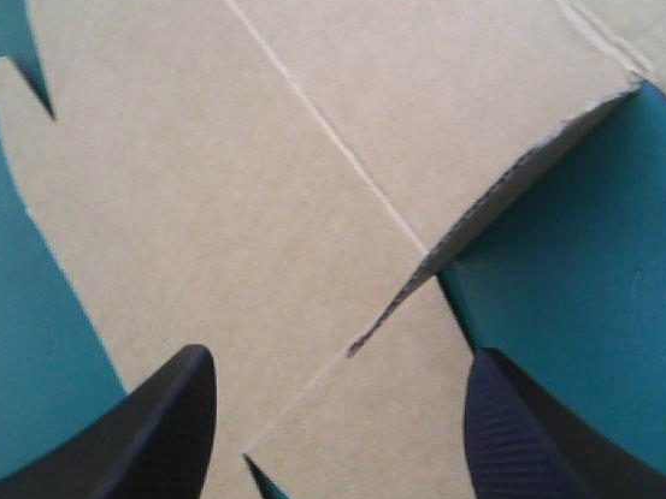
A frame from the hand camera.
1. What distance separates the point at [504, 189] from the camera?
Close to 19.2 centimetres.
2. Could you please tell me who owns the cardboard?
The photo can't show that.
3. Based on this photo, what's the distance between the point at [504, 189] and the spot at pixel [656, 43]?
About 6.3 centimetres, straight-line.
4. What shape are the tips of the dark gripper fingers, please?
Rounded
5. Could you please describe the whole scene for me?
A piece of brown cardboard with crease lines and cuts lies over a teal surface, with one part of it lifted up. Two dark gripper fingers reach in from the bottom of the view, one on the left and one on the right.
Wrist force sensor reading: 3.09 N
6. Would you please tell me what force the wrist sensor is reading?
3.09 N
